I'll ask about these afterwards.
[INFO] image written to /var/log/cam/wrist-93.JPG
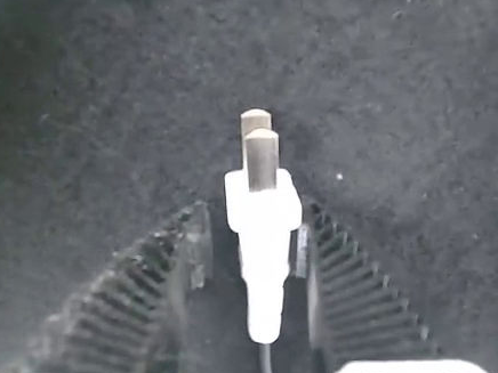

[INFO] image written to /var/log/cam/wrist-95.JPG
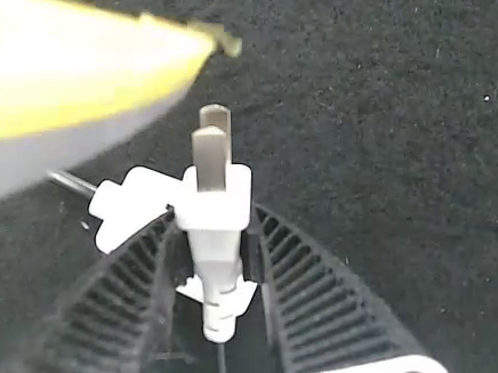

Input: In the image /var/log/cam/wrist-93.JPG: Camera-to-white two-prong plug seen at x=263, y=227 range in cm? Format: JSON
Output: {"value_cm": 10.8}
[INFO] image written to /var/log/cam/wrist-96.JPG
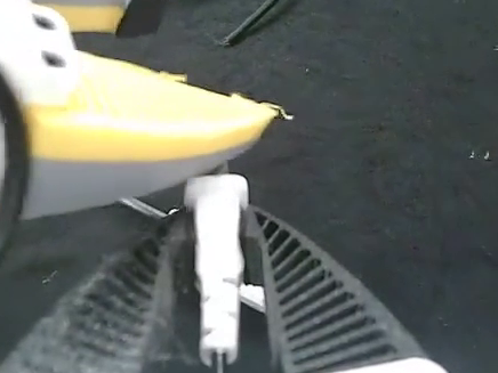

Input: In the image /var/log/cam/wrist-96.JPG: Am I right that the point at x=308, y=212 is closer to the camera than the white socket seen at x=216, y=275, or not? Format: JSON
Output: {"value": false}
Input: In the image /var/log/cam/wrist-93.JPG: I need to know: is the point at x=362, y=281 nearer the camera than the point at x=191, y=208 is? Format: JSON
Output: {"value": true}
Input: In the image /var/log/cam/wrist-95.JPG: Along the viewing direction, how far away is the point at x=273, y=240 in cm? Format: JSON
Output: {"value_cm": 11.5}
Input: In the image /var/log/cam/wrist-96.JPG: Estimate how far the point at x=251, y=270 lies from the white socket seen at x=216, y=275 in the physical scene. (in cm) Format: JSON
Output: {"value_cm": 0.9}
